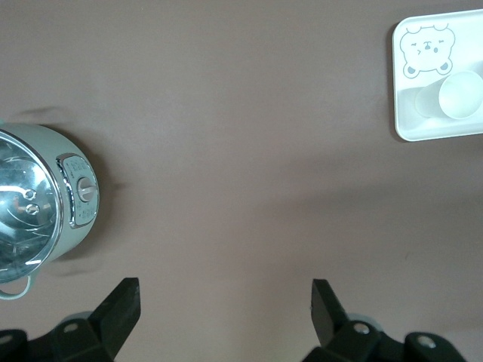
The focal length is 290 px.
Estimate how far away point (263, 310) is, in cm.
60.7
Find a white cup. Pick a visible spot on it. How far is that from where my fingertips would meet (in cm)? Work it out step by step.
Where the fingertips would meet: at (225, 294), depth: about 16.4 cm
White cup: at (453, 97), depth: about 47.1 cm
Ahead = object depth - fingertip depth = 47.1 - 16.4 = 30.7 cm
Right of the fingertips: about 35.2 cm
Down from the fingertips: about -20.3 cm
Total distance = sqrt(ahead^2 + right^2 + down^2) = sqrt(30.7^2 + 35.2^2 + (-20.3)^2) = 50.9 cm
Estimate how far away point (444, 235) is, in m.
0.59
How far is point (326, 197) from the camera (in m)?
0.57
